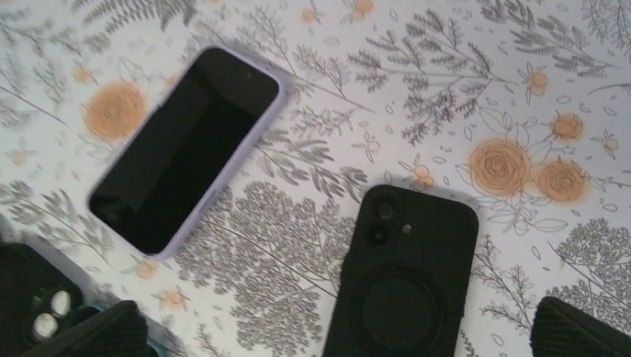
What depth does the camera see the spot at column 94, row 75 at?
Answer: 31.1 centimetres
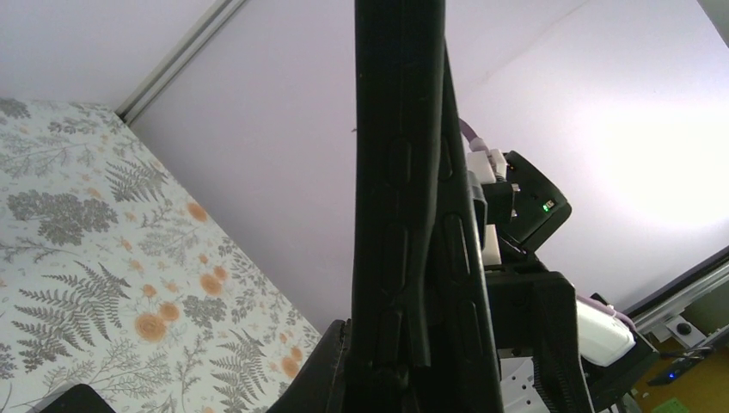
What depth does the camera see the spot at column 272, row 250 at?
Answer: 82.2 centimetres
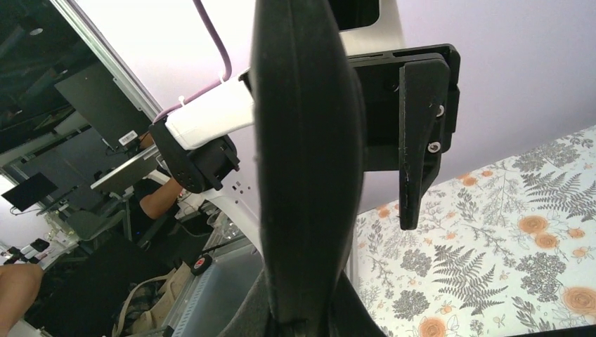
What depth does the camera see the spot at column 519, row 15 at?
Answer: 58.0 centimetres
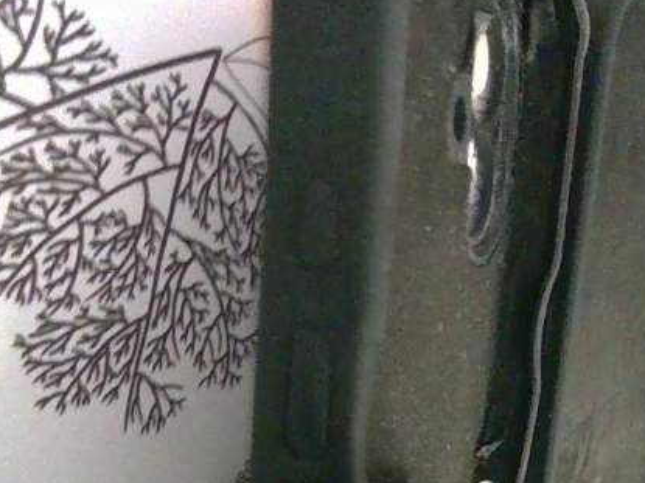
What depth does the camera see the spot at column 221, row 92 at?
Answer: 8.4 centimetres
